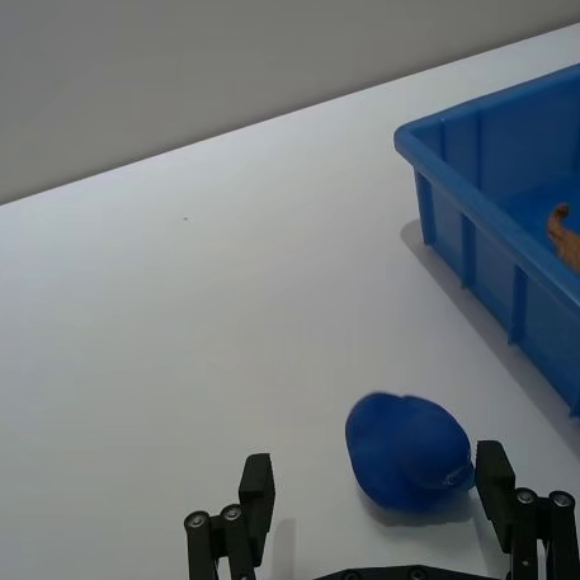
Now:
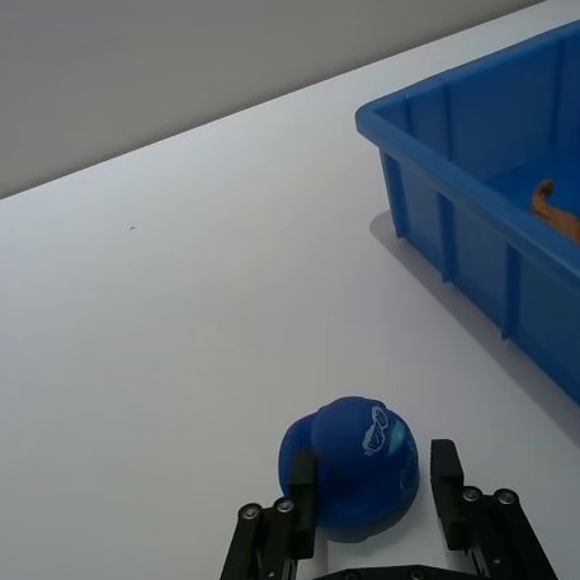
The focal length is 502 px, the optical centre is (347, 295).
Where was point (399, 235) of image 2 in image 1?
[426, 243]
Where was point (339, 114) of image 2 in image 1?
[380, 124]
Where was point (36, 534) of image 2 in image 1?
[102, 476]
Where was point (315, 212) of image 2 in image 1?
[351, 216]
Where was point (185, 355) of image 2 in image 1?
[230, 337]
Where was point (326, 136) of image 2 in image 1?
[366, 143]
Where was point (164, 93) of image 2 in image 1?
[219, 93]
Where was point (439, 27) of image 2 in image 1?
[481, 40]
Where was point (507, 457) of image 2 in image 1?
hidden
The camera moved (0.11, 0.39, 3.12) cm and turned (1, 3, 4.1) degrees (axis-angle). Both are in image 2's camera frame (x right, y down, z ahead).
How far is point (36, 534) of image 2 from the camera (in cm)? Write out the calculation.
In image 1: (102, 476)
Lens distortion: small
Without the rotation = (102, 476) rotated by (-1, -3, -4.1) degrees = (81, 510)
Shift in x = 81 - 36 = 45 px
Pixels from centre = 81 - 347 = -266 px
Depth = (focal length × move right - pixels from centre × move ahead) / shift = (502 × 0.11 - (-266) × 3.12) / 45 = (55.22 - (-829.92)) / 45 = 885.14 / 45 = 19.7 cm
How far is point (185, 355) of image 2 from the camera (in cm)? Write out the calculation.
In image 1: (230, 337)
Lens distortion: small
Without the rotation = (230, 337) rotated by (-1, -3, -4.1) degrees = (205, 356)
Shift in x = 205 - 185 = 20 px
Pixels from centre = 205 - 347 = -142 px
Depth = (focal length × move right - pixels from centre × move ahead) / shift = (502 × 0.11 - (-142) × 3.12) / 20 = (55.22 - (-443.04)) / 20 = 498.26 / 20 = 24.9 cm
